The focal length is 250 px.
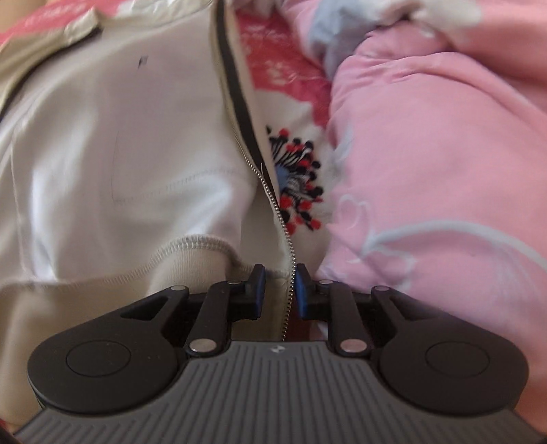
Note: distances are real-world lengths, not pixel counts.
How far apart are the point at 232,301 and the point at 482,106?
154mm

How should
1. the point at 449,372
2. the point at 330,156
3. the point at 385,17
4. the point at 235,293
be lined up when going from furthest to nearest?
the point at 330,156, the point at 385,17, the point at 235,293, the point at 449,372

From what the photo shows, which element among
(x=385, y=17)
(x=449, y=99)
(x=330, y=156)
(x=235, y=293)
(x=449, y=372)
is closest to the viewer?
(x=449, y=372)

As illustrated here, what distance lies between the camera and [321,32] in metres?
0.226

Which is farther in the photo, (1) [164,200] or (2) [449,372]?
(1) [164,200]

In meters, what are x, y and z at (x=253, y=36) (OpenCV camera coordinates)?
(-0.037, -0.268, 0.321)

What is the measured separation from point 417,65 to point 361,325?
16.8 centimetres

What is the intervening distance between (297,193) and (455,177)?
13.2 cm

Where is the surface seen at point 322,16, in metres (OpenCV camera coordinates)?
(0.049, -0.219, 0.220)

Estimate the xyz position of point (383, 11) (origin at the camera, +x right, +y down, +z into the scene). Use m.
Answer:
(0.080, -0.154, 0.136)

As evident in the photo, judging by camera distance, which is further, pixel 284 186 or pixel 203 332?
pixel 284 186

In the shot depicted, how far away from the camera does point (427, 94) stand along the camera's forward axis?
0.409 feet

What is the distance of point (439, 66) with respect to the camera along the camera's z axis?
121 mm

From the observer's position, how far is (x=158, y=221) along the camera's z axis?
14.2 cm

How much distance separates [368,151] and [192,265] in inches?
4.67

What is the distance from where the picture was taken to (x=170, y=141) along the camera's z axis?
0.590 ft

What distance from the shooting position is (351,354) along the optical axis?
0.054 m

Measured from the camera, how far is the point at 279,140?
0.231 m

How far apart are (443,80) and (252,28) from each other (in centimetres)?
33.9

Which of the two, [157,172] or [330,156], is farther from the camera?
[330,156]

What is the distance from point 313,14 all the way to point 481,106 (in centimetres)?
24.6

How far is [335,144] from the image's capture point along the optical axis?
0.770 ft

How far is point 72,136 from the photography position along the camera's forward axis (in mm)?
142
